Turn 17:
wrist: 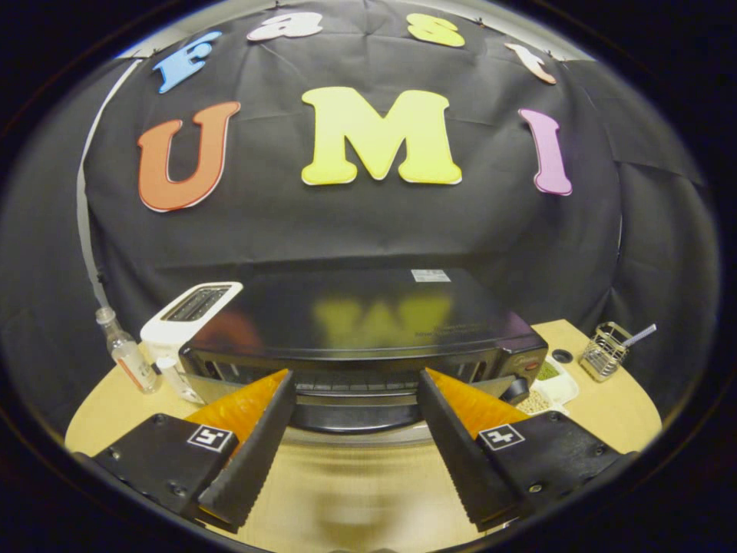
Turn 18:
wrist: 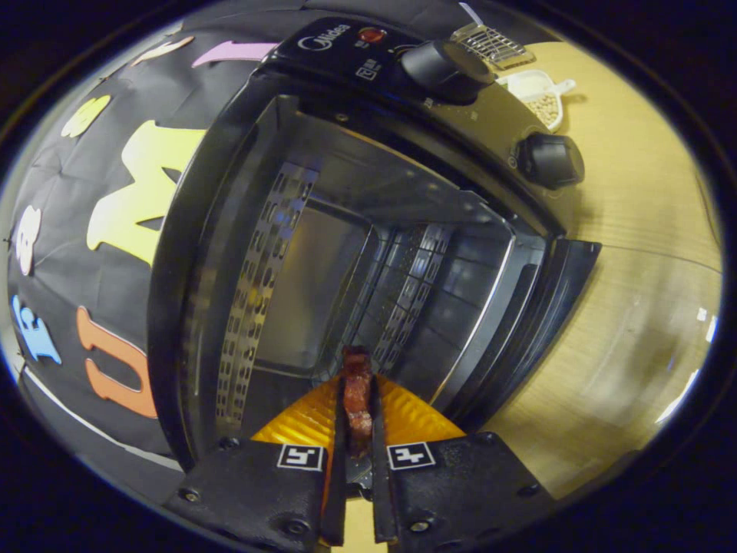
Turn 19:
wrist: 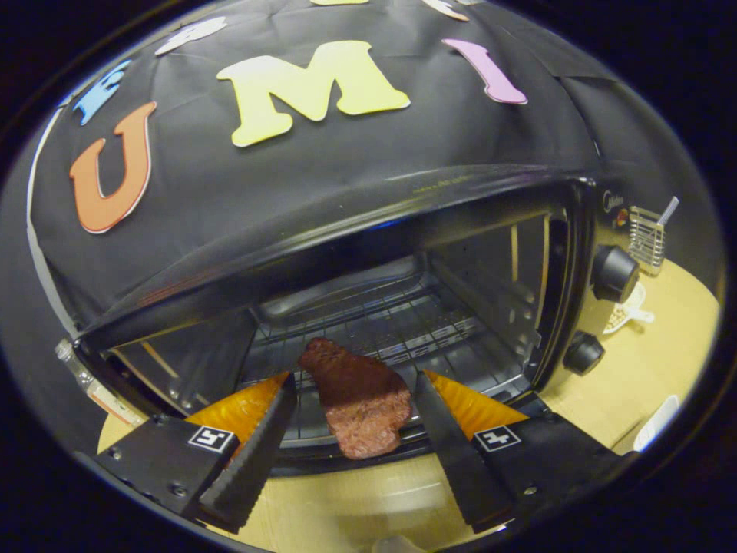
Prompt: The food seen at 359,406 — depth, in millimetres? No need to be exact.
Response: 134

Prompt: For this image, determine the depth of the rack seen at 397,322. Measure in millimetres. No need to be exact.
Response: 245

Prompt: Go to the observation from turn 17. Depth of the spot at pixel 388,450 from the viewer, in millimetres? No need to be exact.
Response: 238

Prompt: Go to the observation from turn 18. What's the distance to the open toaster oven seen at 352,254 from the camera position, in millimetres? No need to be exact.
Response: 296

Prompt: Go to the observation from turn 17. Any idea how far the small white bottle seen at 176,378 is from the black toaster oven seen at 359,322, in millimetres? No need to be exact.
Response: 288

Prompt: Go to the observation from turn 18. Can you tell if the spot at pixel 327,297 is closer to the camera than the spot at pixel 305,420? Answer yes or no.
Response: No.

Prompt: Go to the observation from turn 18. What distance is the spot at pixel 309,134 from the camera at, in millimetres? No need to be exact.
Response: 87

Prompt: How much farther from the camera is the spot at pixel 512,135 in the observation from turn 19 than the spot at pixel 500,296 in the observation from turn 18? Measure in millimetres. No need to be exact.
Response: 299

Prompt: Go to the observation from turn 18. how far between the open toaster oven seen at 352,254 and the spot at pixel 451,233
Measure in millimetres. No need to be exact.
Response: 147

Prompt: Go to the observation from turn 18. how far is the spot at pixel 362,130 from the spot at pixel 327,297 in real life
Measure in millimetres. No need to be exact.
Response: 245

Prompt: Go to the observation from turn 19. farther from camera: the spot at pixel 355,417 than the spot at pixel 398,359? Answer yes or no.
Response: No.

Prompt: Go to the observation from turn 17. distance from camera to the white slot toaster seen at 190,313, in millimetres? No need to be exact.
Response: 288

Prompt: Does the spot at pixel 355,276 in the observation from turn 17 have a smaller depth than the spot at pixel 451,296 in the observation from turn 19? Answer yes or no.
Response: No.

